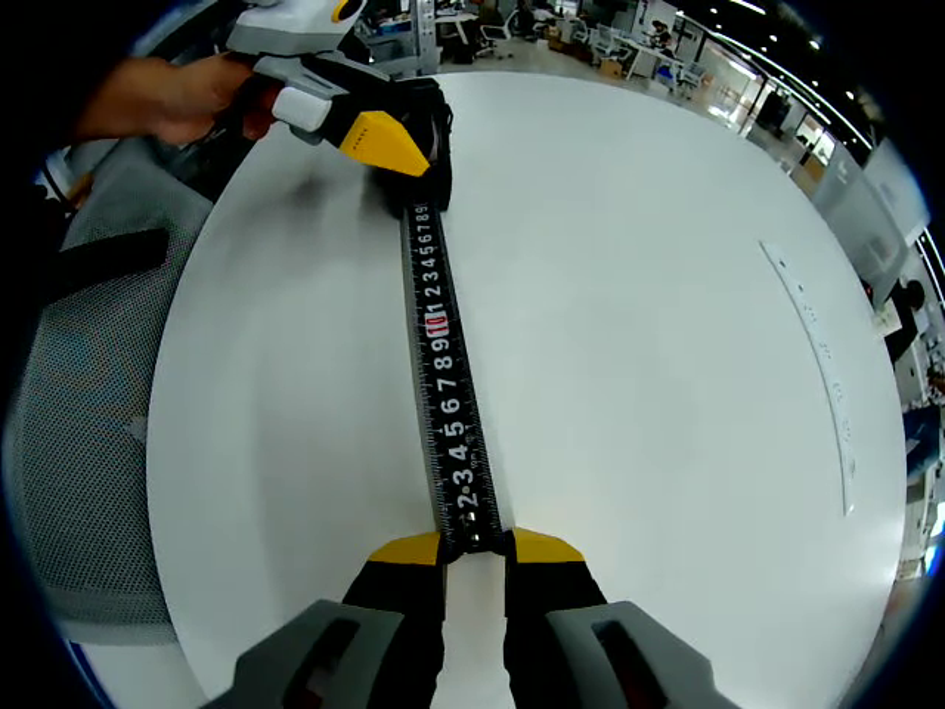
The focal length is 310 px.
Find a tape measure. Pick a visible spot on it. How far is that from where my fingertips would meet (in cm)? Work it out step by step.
Where the fingertips would meet: pixel (486, 518), depth ~ 12.5 cm
Tape measure: pixel (451, 429), depth ~ 12.0 cm
Ahead = object depth - fingertip depth = 12.0 - 12.5 = -0.5 cm
Right of the fingertips ~ -1.4 cm
Down from the fingertips ~ -4.1 cm
Total distance = sqrt(ahead**2 + right**2 + down**2) = sqrt((-0.5)**2 + (-1.4)**2 + (-4.1)**2) = 4.4 cm
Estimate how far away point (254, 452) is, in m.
0.14
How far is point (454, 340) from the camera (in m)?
0.13
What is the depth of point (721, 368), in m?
0.16
